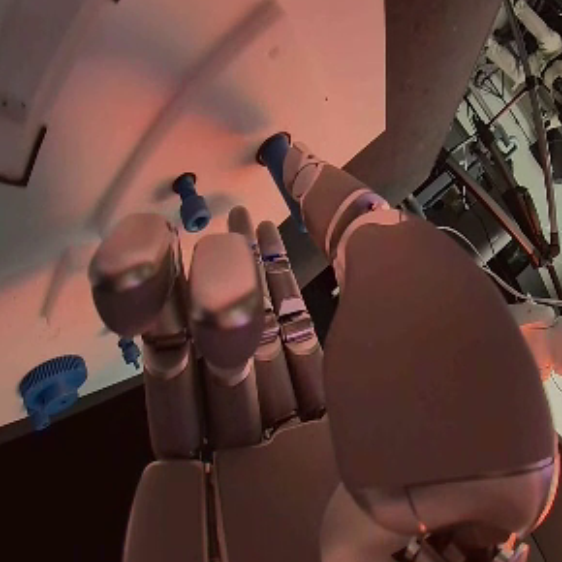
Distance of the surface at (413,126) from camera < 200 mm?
no
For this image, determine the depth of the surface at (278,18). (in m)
0.081 m
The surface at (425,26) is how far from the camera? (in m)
0.120 m
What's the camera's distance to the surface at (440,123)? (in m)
0.288 m
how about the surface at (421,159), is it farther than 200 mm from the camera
yes
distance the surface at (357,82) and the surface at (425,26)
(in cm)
6.0 cm
